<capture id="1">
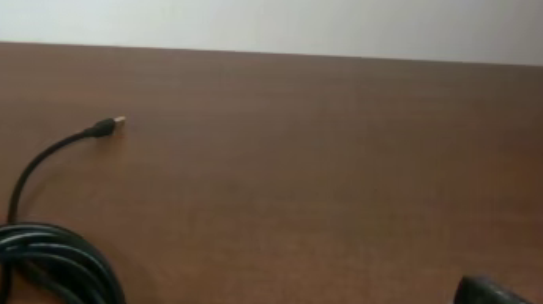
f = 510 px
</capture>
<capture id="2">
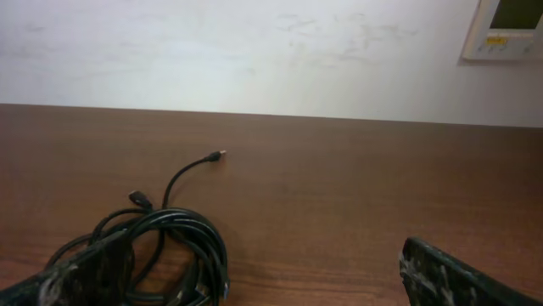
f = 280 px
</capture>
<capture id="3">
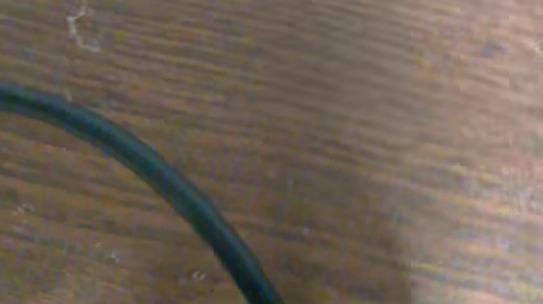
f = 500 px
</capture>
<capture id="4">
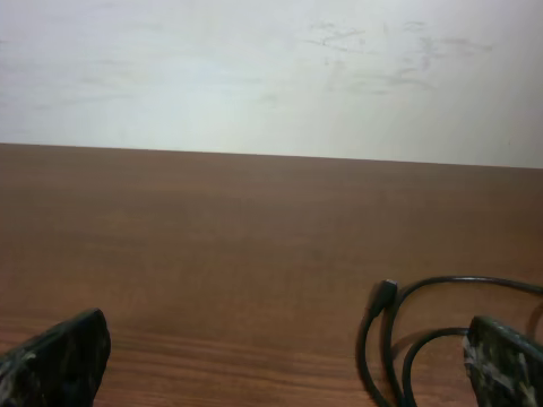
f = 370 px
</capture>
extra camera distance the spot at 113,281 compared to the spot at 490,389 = 285 millimeters.
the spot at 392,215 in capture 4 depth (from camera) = 462 millimeters.
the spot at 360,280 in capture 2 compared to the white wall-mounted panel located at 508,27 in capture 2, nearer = The spot at 360,280 in capture 2.
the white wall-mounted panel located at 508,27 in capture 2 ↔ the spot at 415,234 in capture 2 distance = 437 millimeters.
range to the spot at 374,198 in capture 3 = 123 millimeters.
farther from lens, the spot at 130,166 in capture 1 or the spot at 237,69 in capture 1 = The spot at 237,69 in capture 1.
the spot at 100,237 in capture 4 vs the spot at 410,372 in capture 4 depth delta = 160 millimeters.
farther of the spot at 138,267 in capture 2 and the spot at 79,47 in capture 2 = The spot at 79,47 in capture 2.
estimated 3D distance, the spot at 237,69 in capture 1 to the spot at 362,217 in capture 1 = 259 millimeters.
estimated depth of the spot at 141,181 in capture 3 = 124 millimeters.
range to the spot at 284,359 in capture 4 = 284 millimeters.
